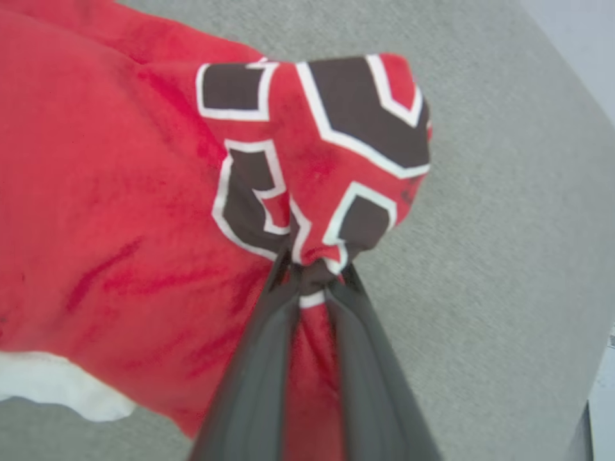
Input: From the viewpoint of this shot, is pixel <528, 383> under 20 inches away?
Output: yes
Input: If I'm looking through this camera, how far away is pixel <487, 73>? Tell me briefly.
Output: Roughly 9.1 inches.
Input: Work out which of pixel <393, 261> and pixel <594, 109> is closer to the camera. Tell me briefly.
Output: Pixel <393, 261> sits closer.
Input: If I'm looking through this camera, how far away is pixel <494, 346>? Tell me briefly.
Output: Estimated at 8.7 inches.
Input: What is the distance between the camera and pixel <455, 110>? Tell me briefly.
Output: Looks like 8.4 inches.
